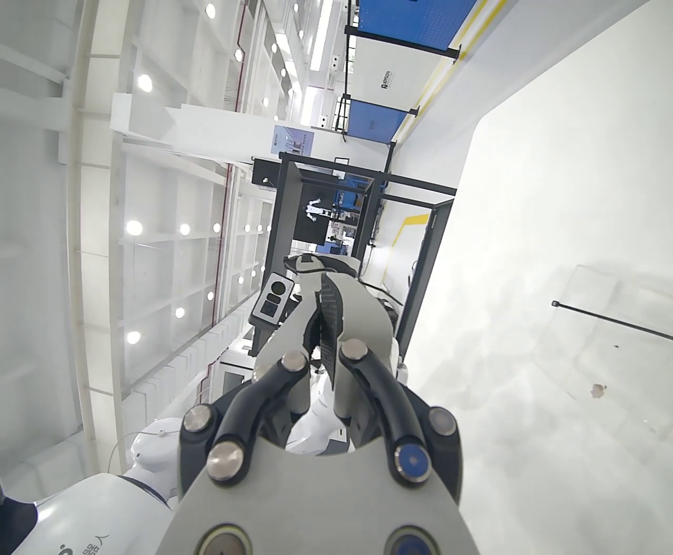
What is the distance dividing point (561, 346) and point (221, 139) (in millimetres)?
3750

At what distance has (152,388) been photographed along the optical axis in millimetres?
3465

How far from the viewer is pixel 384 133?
416.0cm

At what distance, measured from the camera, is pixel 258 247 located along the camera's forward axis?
19.484 feet

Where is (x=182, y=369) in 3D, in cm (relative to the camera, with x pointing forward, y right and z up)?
(397.8, -232.1, -149.8)

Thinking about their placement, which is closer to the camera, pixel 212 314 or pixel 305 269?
pixel 305 269

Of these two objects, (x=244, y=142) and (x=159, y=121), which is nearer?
(x=159, y=121)

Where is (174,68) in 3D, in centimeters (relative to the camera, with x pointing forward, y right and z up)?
(310.9, -201.4, 268.7)

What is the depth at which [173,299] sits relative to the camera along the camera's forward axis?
3.902 m

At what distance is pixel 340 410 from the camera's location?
91mm

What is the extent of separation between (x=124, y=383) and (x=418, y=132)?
5.293 meters

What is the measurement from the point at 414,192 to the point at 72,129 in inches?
135.44

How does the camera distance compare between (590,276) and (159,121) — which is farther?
(159,121)

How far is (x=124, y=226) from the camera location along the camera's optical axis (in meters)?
2.871

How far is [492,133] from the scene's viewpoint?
1.457 ft

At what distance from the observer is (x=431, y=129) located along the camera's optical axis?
301.8cm

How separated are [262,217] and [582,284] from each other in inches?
234.61
